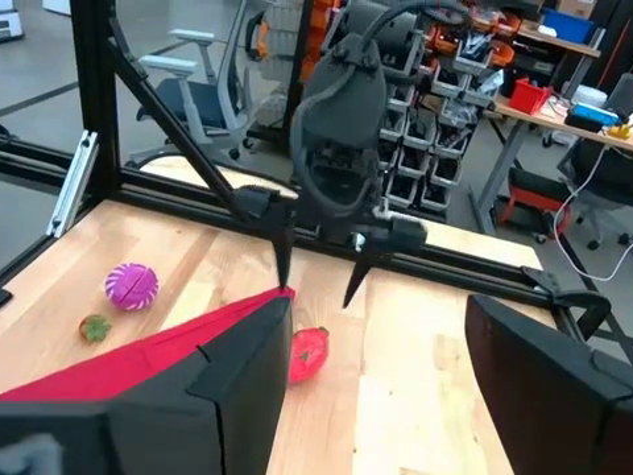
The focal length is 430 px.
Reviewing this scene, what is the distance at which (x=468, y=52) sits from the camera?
6.191 ft

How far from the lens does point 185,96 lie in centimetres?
193.6

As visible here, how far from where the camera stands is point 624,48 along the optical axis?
372.2 centimetres

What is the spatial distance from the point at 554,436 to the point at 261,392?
5.0 centimetres

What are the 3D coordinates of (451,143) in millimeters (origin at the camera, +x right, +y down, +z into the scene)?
(681, -474, 2112)

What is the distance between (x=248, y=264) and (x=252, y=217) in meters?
0.219

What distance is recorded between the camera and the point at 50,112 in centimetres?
270.6

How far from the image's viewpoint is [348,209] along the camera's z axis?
13.07 inches

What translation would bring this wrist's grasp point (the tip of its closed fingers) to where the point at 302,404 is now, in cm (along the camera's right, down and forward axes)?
(-3.0, 15.6, 33.7)

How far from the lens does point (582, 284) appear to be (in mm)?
2301

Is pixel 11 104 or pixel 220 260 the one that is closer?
pixel 220 260

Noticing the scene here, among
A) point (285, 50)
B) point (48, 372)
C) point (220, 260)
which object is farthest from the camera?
point (285, 50)

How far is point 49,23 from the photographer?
4156 millimetres

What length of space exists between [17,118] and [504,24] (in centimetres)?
270.8

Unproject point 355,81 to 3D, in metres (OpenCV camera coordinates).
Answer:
(0.028, -0.110, 0.299)

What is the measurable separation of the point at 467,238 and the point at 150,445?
31.35 inches

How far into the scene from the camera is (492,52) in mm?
1885

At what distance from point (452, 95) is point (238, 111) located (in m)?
1.049

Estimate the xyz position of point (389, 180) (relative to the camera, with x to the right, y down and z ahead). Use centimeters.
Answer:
(38.8, -30.3, 223.9)

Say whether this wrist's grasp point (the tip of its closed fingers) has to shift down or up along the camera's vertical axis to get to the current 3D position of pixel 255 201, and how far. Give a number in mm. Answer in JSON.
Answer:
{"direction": "up", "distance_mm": 52}

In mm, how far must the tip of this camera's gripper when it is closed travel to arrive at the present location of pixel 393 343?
455

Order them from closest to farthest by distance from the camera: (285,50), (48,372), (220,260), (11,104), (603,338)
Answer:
1. (48,372)
2. (220,260)
3. (603,338)
4. (285,50)
5. (11,104)

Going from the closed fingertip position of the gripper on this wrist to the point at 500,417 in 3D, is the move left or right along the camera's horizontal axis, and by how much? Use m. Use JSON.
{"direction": "right", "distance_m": 0.022}

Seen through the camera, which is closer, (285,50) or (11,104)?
(285,50)

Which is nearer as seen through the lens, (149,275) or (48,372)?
(48,372)

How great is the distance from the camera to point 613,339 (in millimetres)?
1964

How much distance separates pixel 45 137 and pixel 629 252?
12.036 ft
